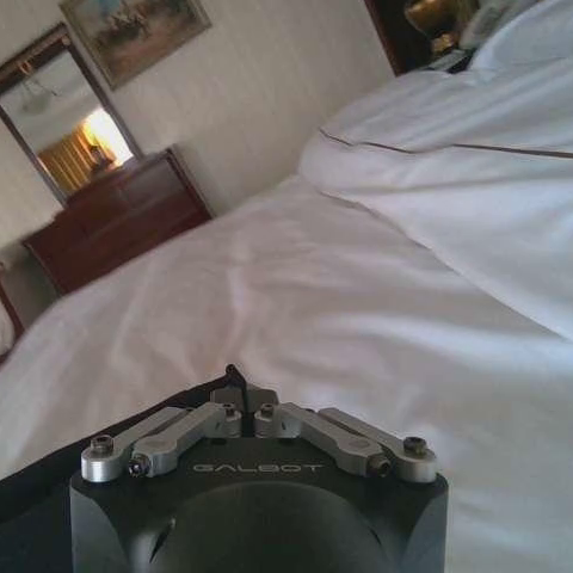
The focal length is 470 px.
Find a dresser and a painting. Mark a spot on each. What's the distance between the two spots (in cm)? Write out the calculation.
Dresser: at (135, 208), depth ≈ 305.2 cm
Painting: at (127, 35), depth ≈ 312.7 cm
Offset in the image plane ≈ 118.5 cm
Depth offset = 312.7 − 305.2 = 7.5 cm
Straight-line distance = √(offset in the image plane² + depth offset²) = √(118.5² + 7.5²) = 118.7 cm
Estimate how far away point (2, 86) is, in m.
3.180
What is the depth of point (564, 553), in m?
0.244
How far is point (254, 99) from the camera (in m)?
3.284
